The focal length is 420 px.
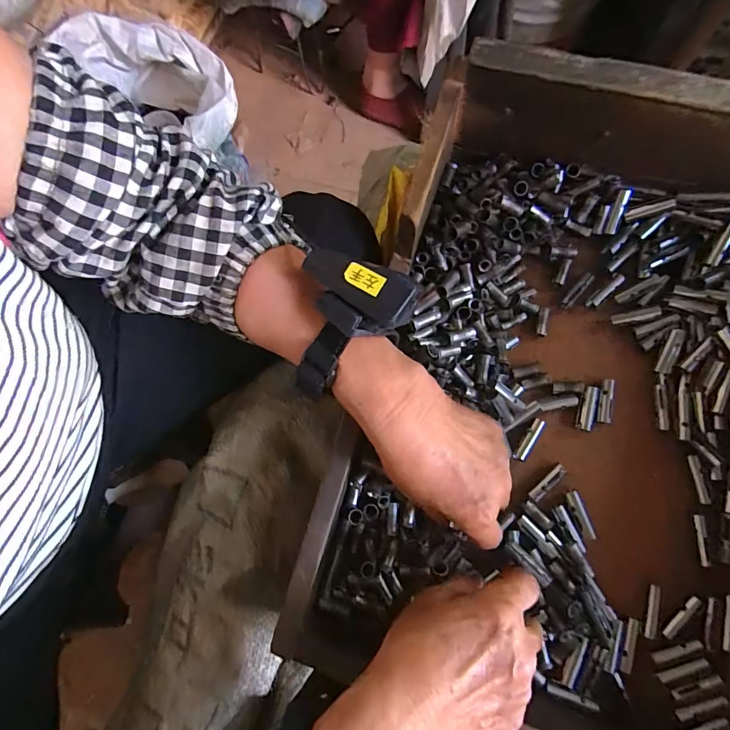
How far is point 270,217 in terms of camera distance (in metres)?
0.285

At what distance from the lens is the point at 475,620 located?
243 millimetres

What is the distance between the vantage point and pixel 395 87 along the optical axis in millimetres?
935

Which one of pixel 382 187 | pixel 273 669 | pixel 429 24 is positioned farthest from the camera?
pixel 429 24

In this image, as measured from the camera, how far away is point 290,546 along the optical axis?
13.65 inches

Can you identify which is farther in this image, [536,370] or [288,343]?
[536,370]

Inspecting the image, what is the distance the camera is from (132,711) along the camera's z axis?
318mm

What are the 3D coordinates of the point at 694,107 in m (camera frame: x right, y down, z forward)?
(0.230, -0.180, 0.291)

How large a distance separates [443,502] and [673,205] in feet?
1.057

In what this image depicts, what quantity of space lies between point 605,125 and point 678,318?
0.166 m

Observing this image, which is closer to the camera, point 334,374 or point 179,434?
point 334,374

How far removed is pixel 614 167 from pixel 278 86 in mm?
977

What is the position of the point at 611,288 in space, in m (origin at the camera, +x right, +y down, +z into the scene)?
(0.214, -0.066, 0.363)

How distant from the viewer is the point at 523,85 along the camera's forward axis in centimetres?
31.2

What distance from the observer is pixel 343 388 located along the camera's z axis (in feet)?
0.858

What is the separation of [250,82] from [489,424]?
1161mm

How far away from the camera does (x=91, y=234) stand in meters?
0.237

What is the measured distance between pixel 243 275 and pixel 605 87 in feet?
0.939

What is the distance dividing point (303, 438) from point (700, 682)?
0.339m

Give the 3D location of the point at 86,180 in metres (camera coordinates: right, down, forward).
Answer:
(-0.148, -0.098, 0.221)

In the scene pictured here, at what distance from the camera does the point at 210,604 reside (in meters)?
0.333

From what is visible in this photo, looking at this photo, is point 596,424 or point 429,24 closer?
point 596,424

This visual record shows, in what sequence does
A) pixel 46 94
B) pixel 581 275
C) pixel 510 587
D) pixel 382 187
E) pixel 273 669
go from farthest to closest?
1. pixel 382 187
2. pixel 581 275
3. pixel 273 669
4. pixel 510 587
5. pixel 46 94
